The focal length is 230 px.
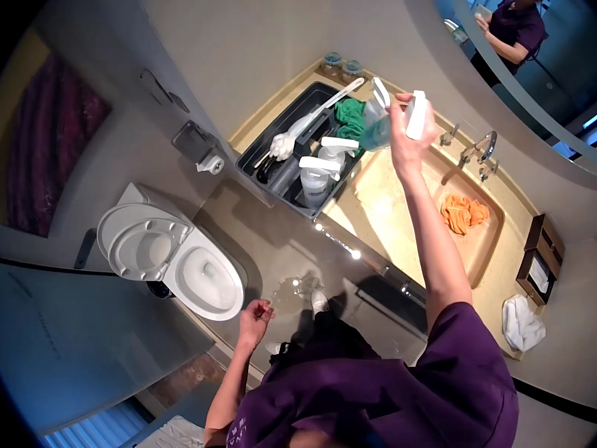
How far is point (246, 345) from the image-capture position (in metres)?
0.460

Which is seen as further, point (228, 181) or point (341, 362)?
point (228, 181)

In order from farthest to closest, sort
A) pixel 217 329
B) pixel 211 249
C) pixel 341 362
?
pixel 217 329 → pixel 211 249 → pixel 341 362

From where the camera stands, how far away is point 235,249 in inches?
56.86

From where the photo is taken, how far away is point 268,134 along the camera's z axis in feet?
2.149

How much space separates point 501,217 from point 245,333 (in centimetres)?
100.0

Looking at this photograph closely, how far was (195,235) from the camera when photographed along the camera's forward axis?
43.81 inches

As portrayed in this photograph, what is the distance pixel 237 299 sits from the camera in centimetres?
102.2

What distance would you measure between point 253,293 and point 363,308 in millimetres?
696

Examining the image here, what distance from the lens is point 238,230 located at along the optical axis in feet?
4.825

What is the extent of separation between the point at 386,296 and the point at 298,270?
22.75 inches

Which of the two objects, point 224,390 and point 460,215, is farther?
point 460,215

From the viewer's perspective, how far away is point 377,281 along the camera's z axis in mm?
1361

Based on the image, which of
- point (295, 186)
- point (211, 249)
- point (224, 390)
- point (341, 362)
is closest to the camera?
point (341, 362)

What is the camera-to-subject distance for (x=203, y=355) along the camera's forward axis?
1.354 m

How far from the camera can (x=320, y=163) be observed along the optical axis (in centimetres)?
44.2

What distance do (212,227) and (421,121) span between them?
1.467m

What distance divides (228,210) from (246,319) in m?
1.118

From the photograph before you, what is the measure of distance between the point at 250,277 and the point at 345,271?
59.6 cm

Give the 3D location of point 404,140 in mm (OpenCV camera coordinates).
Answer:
(160, -129, 307)

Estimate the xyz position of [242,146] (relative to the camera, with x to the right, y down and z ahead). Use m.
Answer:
(-0.197, -0.269, 0.753)

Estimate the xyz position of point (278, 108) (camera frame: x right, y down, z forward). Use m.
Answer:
(-0.081, -0.424, 0.765)

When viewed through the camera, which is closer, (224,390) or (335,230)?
(224,390)
